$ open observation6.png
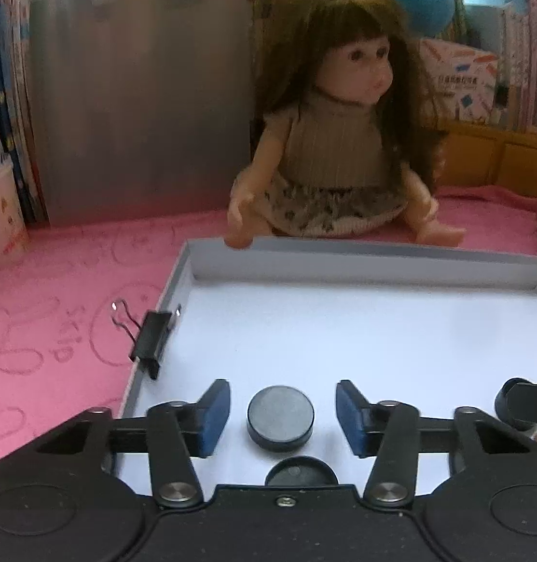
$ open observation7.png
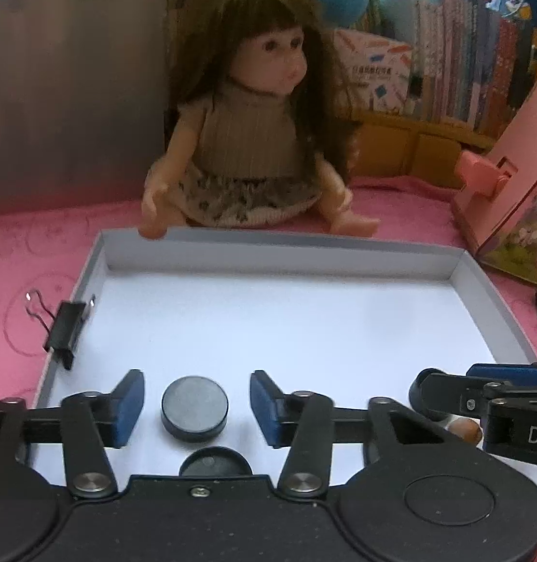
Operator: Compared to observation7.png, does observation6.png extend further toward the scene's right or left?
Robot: Left
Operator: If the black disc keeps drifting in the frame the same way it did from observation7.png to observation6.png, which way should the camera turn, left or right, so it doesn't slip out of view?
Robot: Right
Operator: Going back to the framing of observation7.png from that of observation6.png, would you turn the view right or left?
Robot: Right
